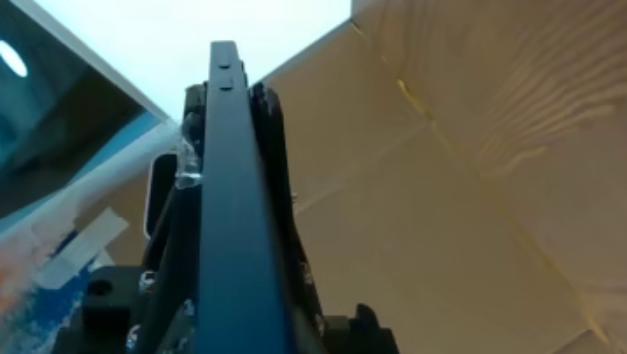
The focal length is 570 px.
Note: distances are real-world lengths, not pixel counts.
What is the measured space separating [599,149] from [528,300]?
1.397 ft

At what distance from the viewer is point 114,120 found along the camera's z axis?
0.965 metres

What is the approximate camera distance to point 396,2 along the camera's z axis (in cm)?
77.1

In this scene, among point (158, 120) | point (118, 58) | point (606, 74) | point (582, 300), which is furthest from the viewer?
point (158, 120)

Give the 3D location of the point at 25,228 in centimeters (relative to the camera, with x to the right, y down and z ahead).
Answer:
(-51.3, 9.4, 95.4)

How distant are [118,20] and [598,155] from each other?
0.495m

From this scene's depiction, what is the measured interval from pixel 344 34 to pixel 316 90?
112 mm

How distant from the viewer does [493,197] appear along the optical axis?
955 mm

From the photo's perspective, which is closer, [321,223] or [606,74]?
[606,74]

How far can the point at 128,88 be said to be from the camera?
72.8 centimetres

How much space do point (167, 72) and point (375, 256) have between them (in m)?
0.453

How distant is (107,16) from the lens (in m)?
0.561

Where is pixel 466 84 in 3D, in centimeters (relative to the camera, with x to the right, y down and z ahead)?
(18.8, -11.7, 74.6)

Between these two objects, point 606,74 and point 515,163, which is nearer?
point 606,74

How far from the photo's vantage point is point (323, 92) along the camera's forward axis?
1.007 m

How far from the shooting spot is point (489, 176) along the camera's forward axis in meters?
0.905

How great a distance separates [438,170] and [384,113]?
130 millimetres

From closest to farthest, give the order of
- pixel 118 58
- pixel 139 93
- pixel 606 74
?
pixel 606 74
pixel 118 58
pixel 139 93

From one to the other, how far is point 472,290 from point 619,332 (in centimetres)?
19.2

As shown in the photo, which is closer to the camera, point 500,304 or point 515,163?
point 515,163

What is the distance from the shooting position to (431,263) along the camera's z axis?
954 millimetres

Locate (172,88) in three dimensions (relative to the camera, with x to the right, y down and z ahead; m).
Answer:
(-0.206, -0.129, 0.804)

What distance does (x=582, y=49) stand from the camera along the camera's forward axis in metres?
0.488
